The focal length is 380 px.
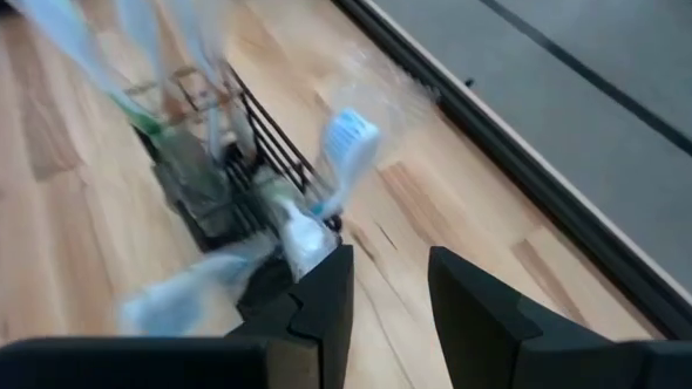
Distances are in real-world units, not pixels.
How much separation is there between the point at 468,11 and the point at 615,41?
2.417 feet

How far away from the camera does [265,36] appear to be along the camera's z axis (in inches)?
17.49

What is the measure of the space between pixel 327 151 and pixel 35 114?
38.2 cm

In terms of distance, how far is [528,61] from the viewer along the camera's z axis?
1776 mm

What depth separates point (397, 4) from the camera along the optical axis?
201.0cm

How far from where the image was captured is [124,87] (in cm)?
20.3

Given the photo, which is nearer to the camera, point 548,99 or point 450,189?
point 450,189

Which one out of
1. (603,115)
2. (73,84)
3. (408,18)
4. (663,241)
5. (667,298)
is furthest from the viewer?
(408,18)

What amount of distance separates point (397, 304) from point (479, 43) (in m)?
1.860

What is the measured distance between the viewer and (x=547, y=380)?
0.050 meters

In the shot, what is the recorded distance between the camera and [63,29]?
0.535 feet

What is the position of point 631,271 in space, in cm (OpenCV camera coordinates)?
(21.4, 5.8, 27.8)

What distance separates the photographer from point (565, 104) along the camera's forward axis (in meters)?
1.620

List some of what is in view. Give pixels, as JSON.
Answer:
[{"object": "crinkly clear wrapper", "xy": [391, 91]}]

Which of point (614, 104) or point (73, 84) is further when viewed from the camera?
point (614, 104)

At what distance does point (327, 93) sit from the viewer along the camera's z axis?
1.298ft

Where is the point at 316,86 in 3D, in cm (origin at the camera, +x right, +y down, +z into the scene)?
(-3.1, -11.3, 40.1)

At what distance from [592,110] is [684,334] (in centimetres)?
164.2
